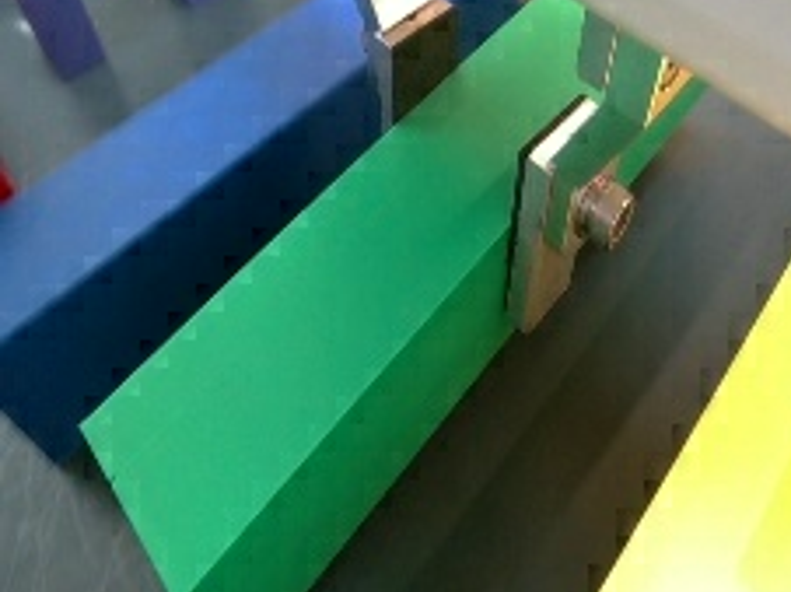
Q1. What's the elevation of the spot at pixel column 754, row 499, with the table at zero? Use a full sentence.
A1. Measured up from the table, the spot at pixel column 754, row 499 is at 5.3 centimetres.

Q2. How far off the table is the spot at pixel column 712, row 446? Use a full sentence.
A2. Relative to the table, the height of the spot at pixel column 712, row 446 is 5.3 centimetres.

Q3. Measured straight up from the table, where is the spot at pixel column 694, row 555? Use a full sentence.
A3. Relative to the table, the height of the spot at pixel column 694, row 555 is 5.3 centimetres.

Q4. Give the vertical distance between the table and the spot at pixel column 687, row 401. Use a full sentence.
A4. Relative to the table, the height of the spot at pixel column 687, row 401 is 0.0 centimetres.

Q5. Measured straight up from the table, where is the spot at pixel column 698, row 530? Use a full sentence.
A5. Relative to the table, the height of the spot at pixel column 698, row 530 is 5.3 centimetres.

